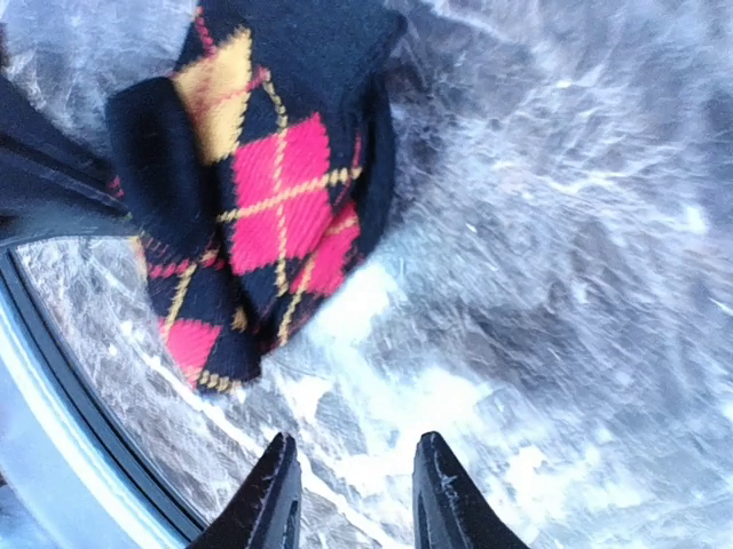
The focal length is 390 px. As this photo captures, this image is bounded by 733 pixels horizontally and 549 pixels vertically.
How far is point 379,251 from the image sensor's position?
109mm

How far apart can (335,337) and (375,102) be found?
2.78 inches

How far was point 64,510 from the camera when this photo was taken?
0.29m

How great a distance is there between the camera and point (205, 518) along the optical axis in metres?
0.18

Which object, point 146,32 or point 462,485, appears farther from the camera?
point 146,32

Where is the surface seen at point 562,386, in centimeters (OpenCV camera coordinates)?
(6.1, 3.3, 10.2)

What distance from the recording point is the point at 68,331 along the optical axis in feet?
0.58

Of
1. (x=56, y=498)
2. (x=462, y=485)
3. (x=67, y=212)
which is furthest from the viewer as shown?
(x=56, y=498)

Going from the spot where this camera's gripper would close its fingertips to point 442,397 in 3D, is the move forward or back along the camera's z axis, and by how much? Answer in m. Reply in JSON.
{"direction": "forward", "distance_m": 0.021}

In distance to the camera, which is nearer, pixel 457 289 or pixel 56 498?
pixel 457 289

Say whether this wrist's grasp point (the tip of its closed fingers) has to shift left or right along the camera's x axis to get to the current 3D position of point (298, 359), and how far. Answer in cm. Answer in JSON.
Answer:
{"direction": "left", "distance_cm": 2.0}

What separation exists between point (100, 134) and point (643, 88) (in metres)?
0.19

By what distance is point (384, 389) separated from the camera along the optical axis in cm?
12.1

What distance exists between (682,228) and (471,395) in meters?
0.08

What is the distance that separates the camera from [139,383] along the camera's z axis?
16.5 centimetres

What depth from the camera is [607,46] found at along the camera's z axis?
75 mm

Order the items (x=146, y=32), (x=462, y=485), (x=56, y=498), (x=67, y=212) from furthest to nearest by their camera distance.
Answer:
(x=56, y=498)
(x=146, y=32)
(x=67, y=212)
(x=462, y=485)

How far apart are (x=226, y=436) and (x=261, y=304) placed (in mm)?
79

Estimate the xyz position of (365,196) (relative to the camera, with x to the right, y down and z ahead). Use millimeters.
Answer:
(2, -19, 96)

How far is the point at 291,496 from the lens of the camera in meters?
0.09

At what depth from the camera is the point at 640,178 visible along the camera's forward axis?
0.266ft

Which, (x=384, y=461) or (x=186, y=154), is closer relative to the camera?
(x=186, y=154)

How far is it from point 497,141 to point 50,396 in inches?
11.58

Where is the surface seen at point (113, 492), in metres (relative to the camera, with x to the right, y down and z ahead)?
(-0.172, 0.155, 0.213)

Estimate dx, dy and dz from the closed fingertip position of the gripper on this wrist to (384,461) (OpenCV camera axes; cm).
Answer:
(1.0, 1.5, 3.5)

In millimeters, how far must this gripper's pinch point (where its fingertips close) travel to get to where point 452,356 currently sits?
43

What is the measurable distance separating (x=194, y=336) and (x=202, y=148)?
2.19 inches
